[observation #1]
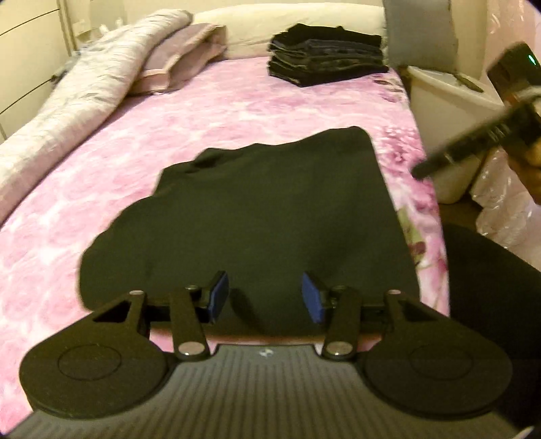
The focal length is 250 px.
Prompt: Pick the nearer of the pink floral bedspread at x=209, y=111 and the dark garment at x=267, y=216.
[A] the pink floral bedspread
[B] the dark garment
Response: B

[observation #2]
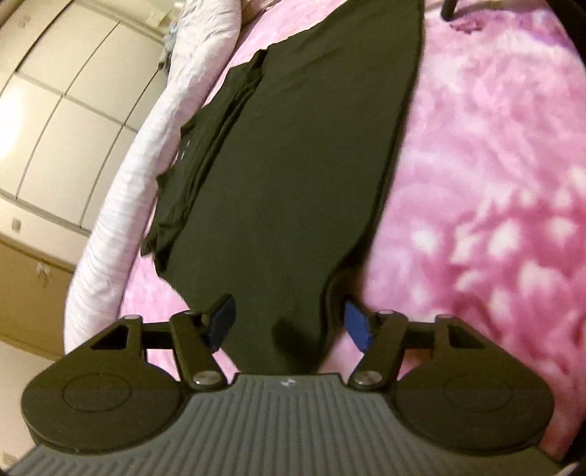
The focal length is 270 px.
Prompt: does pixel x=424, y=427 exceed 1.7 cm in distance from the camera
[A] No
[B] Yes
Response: B

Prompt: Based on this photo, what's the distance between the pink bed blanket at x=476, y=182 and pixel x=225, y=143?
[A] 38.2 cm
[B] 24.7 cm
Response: A

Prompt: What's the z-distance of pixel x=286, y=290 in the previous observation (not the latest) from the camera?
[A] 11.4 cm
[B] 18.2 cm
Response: B

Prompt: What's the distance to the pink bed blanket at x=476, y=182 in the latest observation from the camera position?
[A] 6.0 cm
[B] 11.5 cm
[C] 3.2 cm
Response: B

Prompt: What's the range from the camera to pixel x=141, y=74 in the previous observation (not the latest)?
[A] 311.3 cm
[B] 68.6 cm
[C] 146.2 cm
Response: B

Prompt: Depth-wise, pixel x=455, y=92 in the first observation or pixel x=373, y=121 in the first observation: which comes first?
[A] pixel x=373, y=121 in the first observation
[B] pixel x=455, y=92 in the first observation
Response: A

